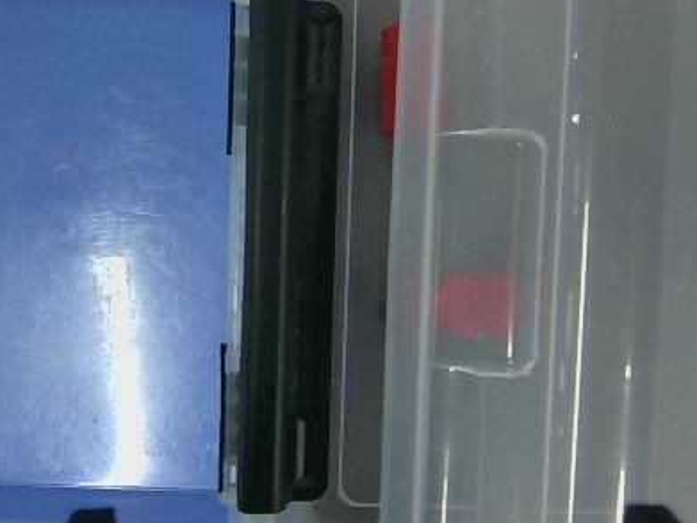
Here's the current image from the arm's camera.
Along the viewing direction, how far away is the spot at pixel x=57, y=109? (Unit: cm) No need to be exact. About 44 cm
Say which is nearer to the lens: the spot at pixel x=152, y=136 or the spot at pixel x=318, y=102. The spot at pixel x=318, y=102
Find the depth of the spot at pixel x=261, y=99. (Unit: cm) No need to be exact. About 28 cm
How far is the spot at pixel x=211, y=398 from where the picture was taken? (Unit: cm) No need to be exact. About 46 cm
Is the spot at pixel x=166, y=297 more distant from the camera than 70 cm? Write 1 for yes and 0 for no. 0
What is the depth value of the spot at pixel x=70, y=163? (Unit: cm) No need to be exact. About 44 cm
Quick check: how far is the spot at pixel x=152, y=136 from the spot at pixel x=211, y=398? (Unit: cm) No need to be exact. About 15 cm
